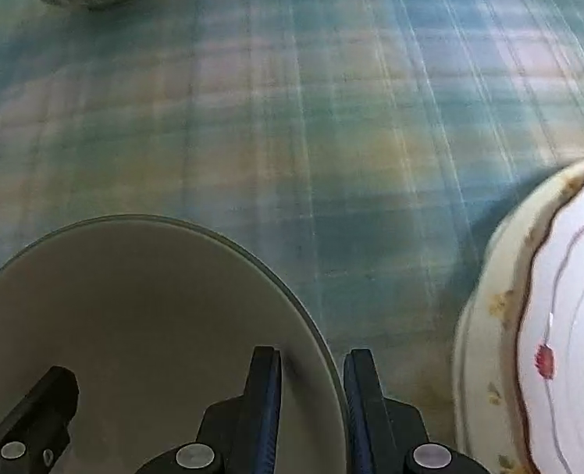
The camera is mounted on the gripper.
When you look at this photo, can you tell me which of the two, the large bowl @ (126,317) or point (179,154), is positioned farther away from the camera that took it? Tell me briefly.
Looks like point (179,154).
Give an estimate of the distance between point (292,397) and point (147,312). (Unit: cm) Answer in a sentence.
My estimate is 5.4 centimetres.
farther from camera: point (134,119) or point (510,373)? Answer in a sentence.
It's point (134,119).
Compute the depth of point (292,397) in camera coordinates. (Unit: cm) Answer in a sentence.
Its depth is about 11.3 centimetres.
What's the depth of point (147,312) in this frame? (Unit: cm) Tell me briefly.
14.0 centimetres or so.
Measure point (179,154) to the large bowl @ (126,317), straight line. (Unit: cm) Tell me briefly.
Looks like 12.3 centimetres.
